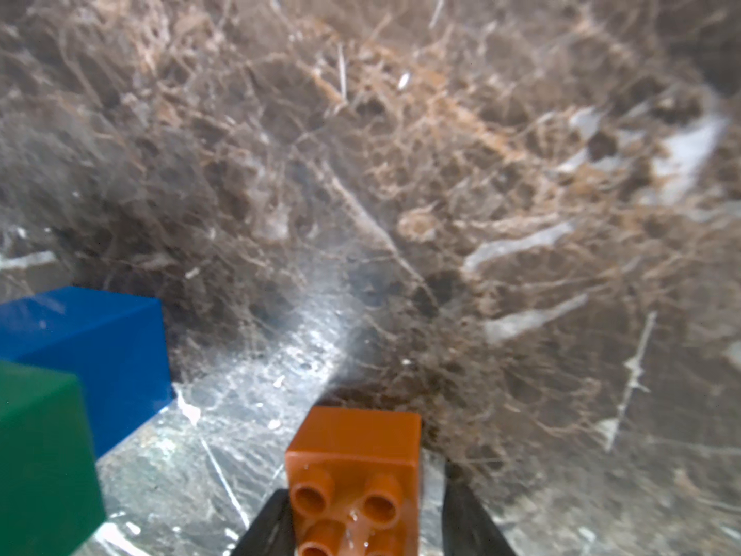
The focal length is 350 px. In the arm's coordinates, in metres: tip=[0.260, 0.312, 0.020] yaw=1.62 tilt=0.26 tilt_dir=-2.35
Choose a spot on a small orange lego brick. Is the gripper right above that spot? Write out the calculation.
Small orange lego brick: at (355, 483)
Spot straight below the gripper: (374, 506)
Error right in the image ≈ -0.002 m
Error up in the image ≈ 0.016 m
Image right, in the arm's axes = (cos(yaw), sin(yaw)) = (cos(1.62), sin(1.62)) = (-0.049, 0.999)
Image up, in the arm's axes = (-sin(yaw), cos(yaw)) = (-0.999, -0.049)
Move = error right × image right + error up × image up = -0.002 × (-0.049, 0.999) + 0.016 × (-0.999, -0.049) = (-0.016, -0.003) m
Goal = tip + move = (0.260, 0.312) + (-0.016, -0.003) = (0.244, 0.309) m
Length of the move = √((-0.016)² + (-0.003)²) = 0.016 m
Lined up (within 0.02 m)? 0.016 < 0.02, so yes
